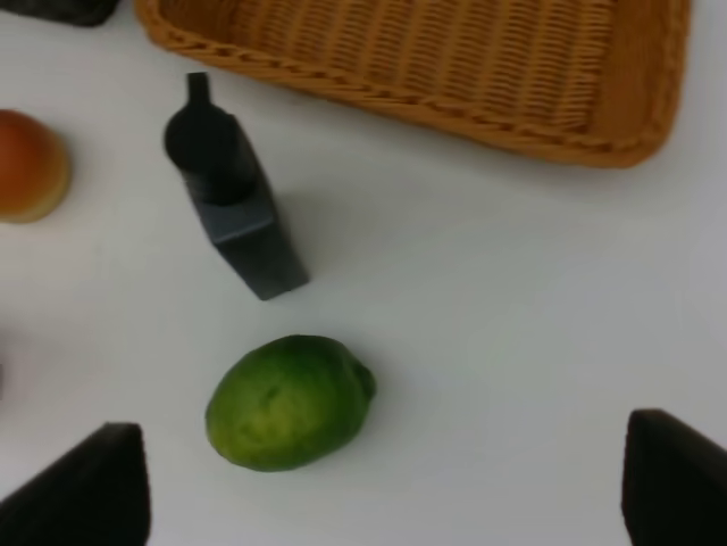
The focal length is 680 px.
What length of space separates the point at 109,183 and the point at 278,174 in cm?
10.4

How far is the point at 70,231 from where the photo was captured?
1.369ft

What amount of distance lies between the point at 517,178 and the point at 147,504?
347 millimetres

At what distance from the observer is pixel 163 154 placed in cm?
43.1

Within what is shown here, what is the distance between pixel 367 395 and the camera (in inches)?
14.01

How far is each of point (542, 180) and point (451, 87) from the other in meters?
0.08

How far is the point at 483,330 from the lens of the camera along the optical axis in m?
0.40

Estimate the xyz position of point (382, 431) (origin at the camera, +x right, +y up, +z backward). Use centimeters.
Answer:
(1.1, -8.7, -38.2)

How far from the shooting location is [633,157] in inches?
14.28

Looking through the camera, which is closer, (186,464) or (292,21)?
(186,464)

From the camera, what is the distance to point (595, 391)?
1.271 ft

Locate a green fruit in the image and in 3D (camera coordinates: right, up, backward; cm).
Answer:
[289, 400], at (-3.5, -5.9, -32.3)

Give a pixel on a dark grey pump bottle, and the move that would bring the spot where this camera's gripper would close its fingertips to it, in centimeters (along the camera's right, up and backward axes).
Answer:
(227, 192), offset (-6.1, 6.5, -16.7)

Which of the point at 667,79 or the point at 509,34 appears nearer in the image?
the point at 667,79

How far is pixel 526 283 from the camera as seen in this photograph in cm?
40.6

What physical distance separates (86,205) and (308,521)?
0.752 ft

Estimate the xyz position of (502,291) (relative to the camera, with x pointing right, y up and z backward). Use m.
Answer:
(0.083, -0.010, -0.404)

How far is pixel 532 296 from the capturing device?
0.40m
